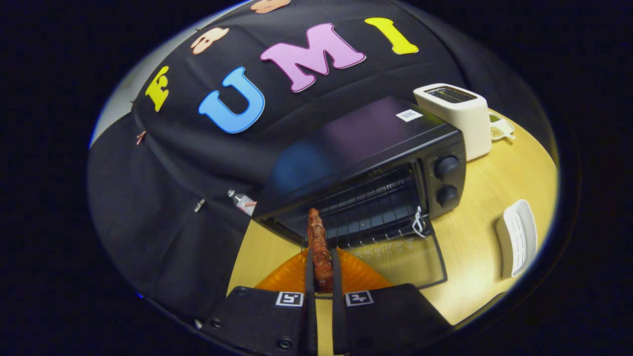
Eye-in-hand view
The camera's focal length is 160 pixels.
How far off is pixel <261, 86> from pixel <316, 183>? Measure in cm. Number only.
61.4

How far off is pixel <386, 159> from pixel <203, 269>? Measure in cm. Number only.
98.3

How far off is pixel <293, 105> from pixel <308, 167>? Measure in cm. Number only.
49.2

